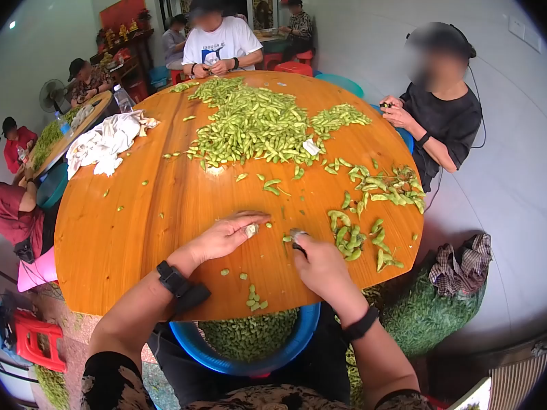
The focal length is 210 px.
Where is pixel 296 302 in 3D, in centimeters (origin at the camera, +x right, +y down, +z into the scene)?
(4.1, 17.3, 34.4)

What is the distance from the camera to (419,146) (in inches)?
27.00

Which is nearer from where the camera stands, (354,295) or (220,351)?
(354,295)

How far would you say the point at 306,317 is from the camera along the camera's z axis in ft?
1.700

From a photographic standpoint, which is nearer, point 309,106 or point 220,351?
point 220,351

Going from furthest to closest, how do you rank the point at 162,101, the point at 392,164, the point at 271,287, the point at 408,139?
the point at 162,101 → the point at 408,139 → the point at 392,164 → the point at 271,287

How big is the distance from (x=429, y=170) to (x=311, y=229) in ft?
2.422

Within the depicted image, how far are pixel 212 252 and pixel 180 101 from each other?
2.496ft

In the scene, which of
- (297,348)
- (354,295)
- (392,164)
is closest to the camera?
(354,295)

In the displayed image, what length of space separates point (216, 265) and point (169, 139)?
478mm

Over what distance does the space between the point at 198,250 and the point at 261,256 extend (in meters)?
0.123

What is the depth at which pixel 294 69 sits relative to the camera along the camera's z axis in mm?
1824

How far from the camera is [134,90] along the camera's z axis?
2108 mm

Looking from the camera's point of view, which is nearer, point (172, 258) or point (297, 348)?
point (172, 258)

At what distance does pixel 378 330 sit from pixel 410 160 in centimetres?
53.7

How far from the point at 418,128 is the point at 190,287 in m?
0.916

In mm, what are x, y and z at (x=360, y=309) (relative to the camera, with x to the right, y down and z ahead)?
(126, 151, 259)

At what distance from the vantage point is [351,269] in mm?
376

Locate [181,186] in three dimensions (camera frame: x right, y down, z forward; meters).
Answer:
(-0.232, -0.047, 0.496)

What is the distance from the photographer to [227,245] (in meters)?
0.341

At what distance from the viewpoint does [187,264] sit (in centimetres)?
31.2

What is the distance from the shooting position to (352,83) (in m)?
1.517

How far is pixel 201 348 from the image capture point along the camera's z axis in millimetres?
452
